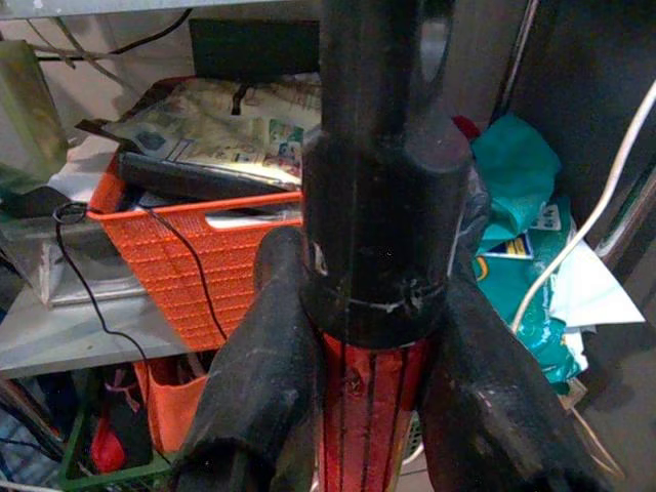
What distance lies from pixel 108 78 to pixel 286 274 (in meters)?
0.663

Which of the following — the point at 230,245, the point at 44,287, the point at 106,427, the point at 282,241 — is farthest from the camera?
the point at 106,427

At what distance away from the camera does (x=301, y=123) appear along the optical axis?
0.467 m

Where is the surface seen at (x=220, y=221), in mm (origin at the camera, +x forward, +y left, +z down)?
(363, 96, -20)

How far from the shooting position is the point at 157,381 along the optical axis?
0.558m

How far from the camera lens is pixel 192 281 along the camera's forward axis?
403mm

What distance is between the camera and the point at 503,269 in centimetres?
55.0

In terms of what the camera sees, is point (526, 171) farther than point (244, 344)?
Yes

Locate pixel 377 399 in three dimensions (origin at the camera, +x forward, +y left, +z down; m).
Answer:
(0.073, -0.008, 0.027)

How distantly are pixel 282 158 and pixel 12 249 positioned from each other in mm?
352

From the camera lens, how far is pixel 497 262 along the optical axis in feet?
1.834

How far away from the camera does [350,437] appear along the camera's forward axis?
0.272 feet

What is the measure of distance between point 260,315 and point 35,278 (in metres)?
0.596

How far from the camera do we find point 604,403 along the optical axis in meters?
0.701

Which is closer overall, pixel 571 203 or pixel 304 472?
pixel 304 472

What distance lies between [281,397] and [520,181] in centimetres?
61.0

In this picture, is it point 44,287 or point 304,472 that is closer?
point 304,472

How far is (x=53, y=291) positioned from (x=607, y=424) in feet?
2.887

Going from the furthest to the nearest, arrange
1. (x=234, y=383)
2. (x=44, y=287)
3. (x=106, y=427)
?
(x=106, y=427) → (x=44, y=287) → (x=234, y=383)

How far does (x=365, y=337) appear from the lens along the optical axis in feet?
0.208

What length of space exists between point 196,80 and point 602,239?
1.890 ft

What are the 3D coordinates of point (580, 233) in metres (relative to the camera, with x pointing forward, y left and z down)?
(0.390, -0.234, -0.011)

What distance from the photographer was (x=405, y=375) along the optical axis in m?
0.069
